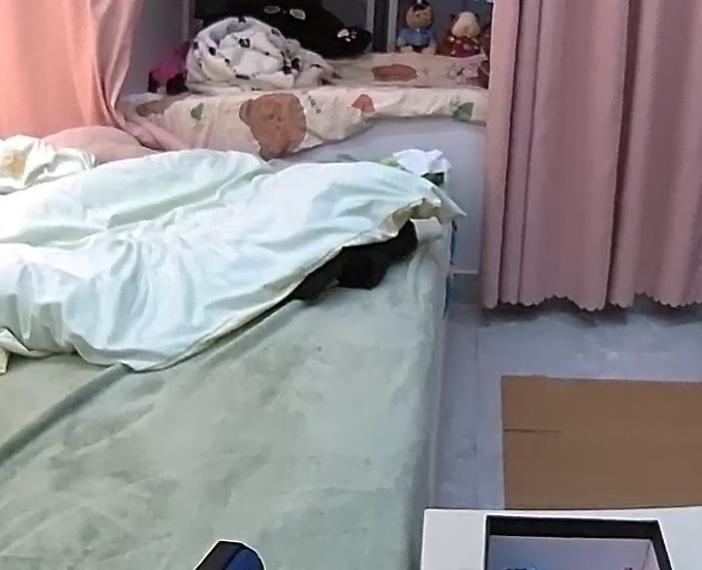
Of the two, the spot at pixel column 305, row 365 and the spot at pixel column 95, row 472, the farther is the spot at pixel column 305, row 365.
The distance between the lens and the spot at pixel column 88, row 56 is 176.9 centimetres.
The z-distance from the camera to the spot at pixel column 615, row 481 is 109.7 centimetres.
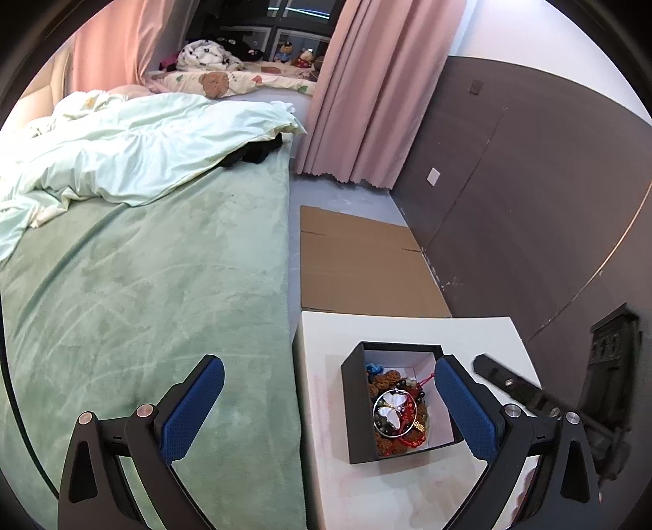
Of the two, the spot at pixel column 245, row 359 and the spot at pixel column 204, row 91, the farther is the spot at pixel column 204, row 91.
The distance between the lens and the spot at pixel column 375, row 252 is 122.7 centimetres.
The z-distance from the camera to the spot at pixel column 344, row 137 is 135.1 centimetres.
